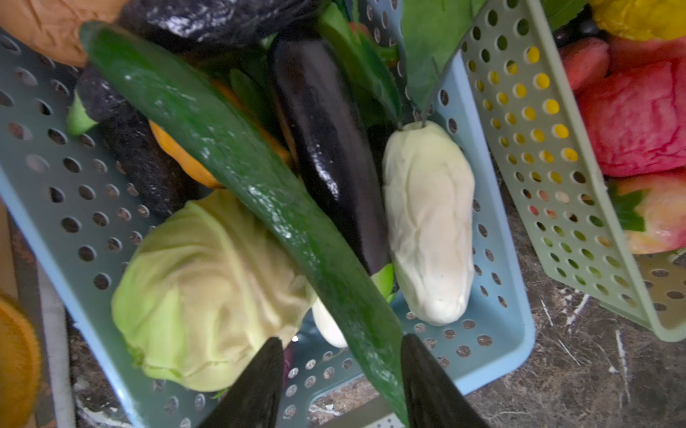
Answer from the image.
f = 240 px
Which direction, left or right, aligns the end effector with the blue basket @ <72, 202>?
left

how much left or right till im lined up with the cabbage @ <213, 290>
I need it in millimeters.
left: 52 millimeters

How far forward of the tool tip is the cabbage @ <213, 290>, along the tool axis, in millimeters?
13 millimeters

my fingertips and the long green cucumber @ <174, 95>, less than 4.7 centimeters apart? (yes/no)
no

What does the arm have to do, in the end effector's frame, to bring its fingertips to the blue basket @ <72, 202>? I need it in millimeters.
left: 136 millimeters, then up: 37 millimeters, then forward: 51 millimeters

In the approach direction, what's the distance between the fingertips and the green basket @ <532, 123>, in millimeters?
101 millimeters

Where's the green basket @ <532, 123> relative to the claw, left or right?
right

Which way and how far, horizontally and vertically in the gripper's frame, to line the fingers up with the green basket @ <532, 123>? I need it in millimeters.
right: 126 millimeters, then up: 66 millimeters

